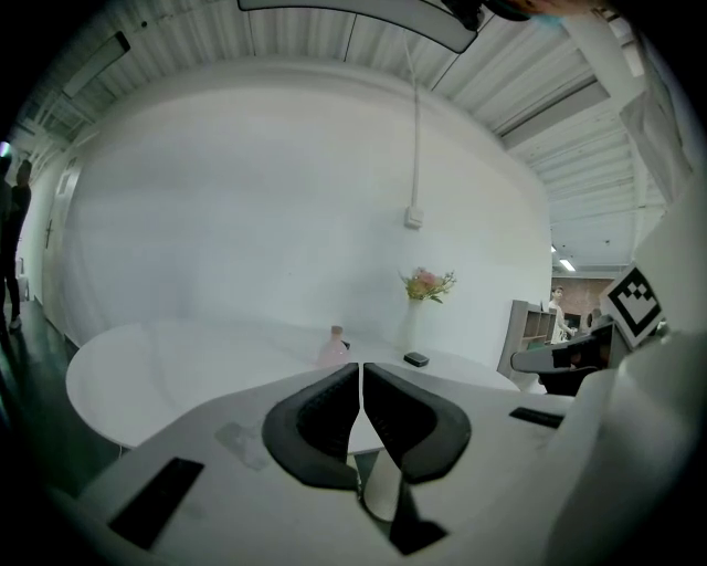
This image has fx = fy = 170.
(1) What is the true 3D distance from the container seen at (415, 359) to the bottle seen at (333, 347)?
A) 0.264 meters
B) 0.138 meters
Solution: A
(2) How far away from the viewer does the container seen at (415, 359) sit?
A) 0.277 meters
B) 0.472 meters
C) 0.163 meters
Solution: B
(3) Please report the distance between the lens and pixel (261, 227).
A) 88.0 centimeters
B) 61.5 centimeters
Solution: B
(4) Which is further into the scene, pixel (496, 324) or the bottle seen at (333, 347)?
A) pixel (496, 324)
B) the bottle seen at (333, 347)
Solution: A
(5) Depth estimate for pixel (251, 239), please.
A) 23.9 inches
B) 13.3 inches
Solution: A
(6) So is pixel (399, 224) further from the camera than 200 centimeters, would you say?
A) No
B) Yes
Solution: A
